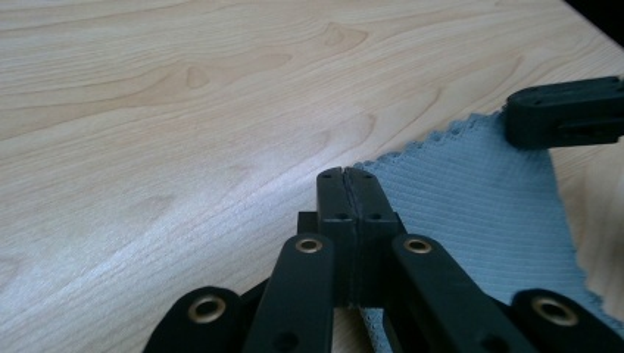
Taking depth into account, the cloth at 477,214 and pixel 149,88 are 166 millimetres apart.
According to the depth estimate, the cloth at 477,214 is 146 millimetres from the camera.
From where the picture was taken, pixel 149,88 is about 154 millimetres away.
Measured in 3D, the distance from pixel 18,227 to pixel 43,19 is 110 millimetres.
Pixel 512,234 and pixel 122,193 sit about 172 millimetres from each other.
